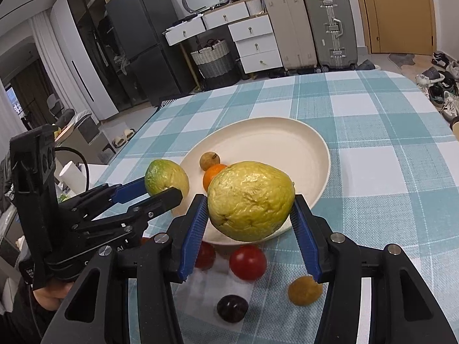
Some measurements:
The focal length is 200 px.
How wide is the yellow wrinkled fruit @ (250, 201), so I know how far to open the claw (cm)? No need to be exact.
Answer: 5 centimetres.
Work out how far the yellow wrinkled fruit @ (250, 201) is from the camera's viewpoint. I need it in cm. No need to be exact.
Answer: 9 centimetres.
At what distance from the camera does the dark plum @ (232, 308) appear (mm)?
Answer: 118 millimetres.
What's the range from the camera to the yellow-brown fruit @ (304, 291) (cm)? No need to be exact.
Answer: 11 centimetres.
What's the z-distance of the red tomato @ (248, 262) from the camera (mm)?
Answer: 140 millimetres.
